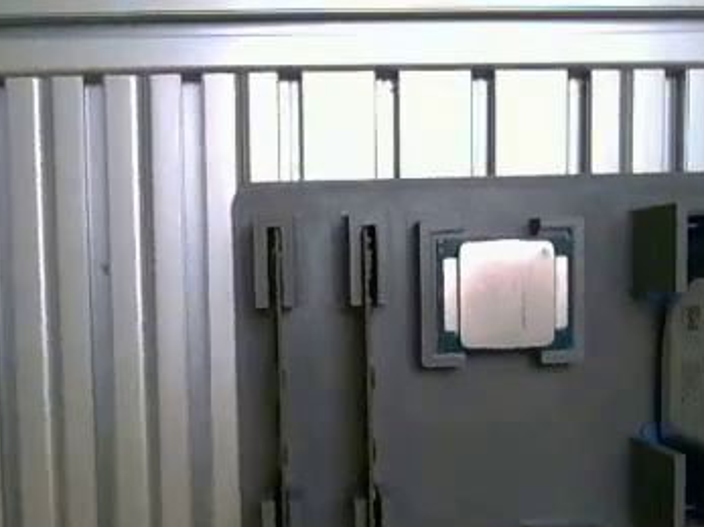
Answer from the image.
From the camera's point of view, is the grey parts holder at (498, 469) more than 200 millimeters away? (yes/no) Yes
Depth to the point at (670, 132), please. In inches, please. 13.7 inches
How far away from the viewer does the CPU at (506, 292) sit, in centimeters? 31.7 centimeters
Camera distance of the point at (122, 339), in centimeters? 32.7 centimeters
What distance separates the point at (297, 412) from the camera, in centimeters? 32.3 centimeters
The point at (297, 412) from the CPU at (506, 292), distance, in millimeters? 96 millimeters
